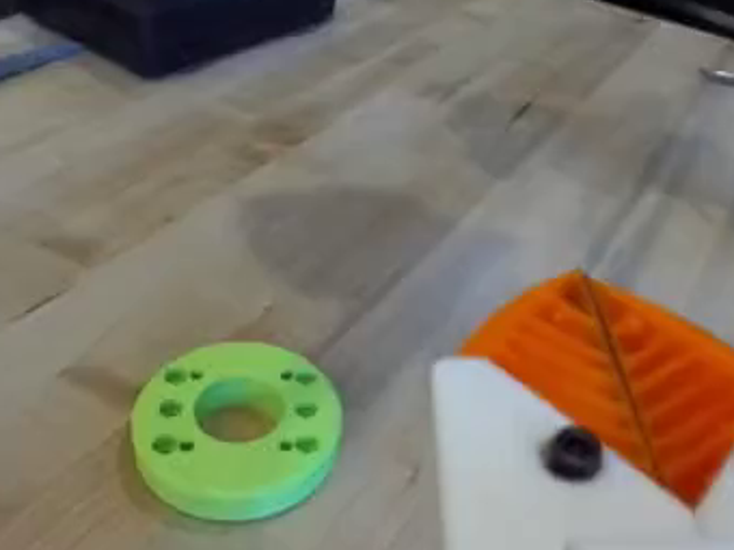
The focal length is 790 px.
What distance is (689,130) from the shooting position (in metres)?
0.656

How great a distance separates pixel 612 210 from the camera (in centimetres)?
54.2

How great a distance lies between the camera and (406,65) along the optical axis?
70.0 cm

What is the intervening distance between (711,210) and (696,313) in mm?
131

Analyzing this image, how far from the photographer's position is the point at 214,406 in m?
0.359

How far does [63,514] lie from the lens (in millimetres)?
318

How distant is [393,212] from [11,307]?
0.759ft

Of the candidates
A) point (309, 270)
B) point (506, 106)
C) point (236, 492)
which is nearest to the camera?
point (236, 492)

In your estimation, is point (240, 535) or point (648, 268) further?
point (648, 268)

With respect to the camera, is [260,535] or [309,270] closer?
[260,535]

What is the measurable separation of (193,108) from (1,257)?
0.205 metres

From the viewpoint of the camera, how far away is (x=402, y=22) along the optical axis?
0.781 m

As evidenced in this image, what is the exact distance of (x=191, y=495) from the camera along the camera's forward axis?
0.313 m

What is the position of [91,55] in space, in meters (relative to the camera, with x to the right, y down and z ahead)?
(-0.224, -0.180, 0.647)

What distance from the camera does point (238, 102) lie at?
610 mm

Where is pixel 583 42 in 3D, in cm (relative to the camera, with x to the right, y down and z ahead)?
(22.2, -23.9, 79.2)

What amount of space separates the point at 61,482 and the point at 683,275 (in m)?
0.372

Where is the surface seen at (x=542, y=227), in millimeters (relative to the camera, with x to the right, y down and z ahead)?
(117, -32, 516)

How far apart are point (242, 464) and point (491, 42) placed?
566mm

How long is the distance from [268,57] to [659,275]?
38.2 centimetres

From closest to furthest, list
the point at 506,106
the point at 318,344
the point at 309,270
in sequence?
the point at 318,344
the point at 309,270
the point at 506,106

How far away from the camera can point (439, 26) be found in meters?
0.781
